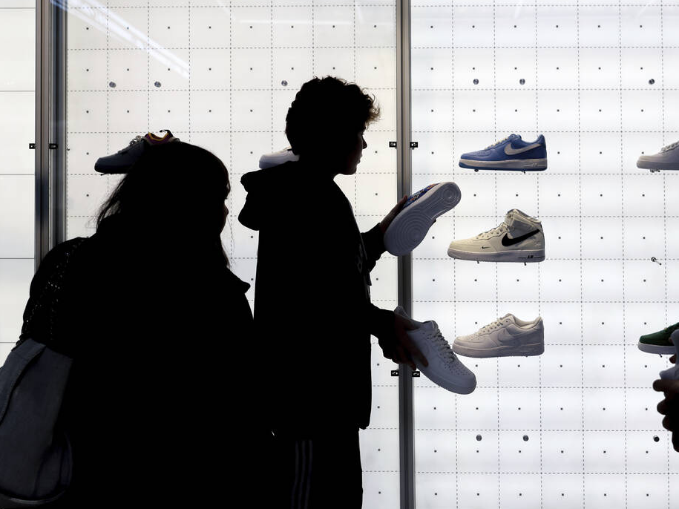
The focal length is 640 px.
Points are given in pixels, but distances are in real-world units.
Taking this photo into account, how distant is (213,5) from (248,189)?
1.52 meters

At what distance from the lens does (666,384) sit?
138 cm

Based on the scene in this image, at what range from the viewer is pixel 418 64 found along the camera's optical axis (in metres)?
3.17

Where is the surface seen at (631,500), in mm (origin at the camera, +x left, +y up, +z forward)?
(-1410, -1190, 3102)

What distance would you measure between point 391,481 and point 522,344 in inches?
36.3

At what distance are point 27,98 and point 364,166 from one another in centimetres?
174

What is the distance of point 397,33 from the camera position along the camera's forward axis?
3.06 meters

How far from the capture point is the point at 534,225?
2867mm

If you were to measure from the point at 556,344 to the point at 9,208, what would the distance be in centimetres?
283

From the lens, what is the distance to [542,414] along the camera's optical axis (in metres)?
3.13

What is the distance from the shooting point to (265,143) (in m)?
3.21

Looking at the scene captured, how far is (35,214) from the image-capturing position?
3.14 meters

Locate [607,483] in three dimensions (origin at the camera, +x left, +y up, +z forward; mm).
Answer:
(-1297, -1109, 3105)

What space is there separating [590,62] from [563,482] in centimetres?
206

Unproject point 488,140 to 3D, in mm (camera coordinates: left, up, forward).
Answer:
(-736, 562, 3178)

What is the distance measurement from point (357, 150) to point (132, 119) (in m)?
1.53

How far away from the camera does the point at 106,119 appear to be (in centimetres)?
319

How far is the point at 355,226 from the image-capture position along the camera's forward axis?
210 cm
